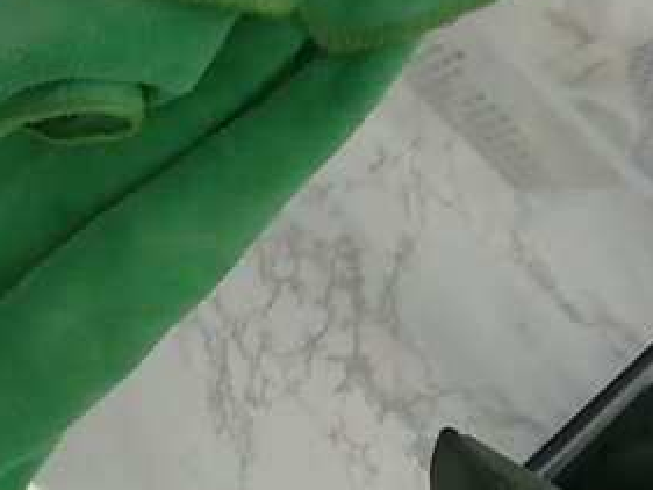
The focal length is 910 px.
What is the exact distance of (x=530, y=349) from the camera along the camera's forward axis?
2.075 feet

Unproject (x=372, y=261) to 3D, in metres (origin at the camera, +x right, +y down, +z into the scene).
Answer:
(0.027, 0.011, 0.577)

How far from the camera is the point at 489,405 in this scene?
59.8 cm

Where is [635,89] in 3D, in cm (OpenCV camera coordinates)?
(20.8, -10.4, 67.3)

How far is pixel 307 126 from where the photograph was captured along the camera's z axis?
24.1 cm

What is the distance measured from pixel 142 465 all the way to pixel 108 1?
0.984 ft

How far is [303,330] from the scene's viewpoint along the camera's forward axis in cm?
53.5

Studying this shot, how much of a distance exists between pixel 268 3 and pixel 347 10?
0.021 metres

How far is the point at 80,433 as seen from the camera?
0.442 meters

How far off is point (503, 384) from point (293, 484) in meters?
0.174

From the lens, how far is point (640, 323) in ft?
2.294

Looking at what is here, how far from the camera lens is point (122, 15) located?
213mm

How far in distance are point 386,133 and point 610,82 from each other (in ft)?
0.515

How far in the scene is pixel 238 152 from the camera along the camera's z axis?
242mm

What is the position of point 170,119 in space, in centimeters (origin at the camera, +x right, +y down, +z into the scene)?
(-4.2, -3.3, 24.4)

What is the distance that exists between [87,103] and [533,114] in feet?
1.317

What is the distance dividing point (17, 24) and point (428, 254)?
417 mm

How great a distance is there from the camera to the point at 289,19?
23.1cm
